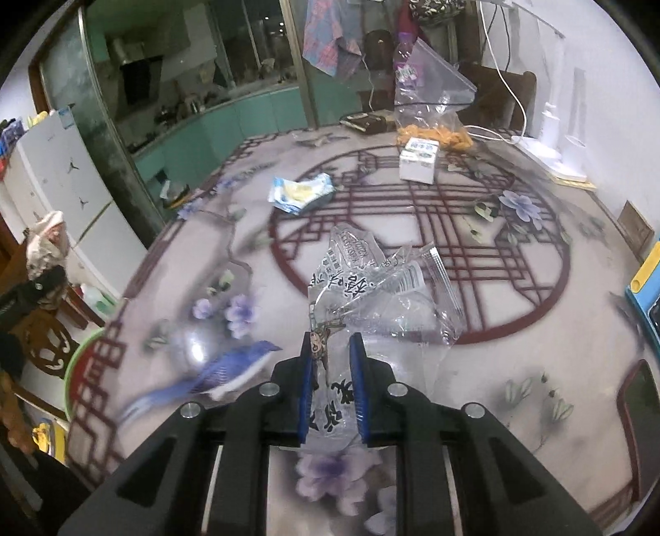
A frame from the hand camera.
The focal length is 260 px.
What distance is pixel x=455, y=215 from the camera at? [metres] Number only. 0.298
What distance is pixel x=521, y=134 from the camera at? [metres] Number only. 0.512
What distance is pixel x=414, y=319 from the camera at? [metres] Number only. 0.140
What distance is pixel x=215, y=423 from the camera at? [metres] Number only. 0.066
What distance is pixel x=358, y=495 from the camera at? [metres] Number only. 0.121
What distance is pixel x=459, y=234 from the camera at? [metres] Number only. 0.273
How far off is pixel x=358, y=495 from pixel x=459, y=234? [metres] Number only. 0.281
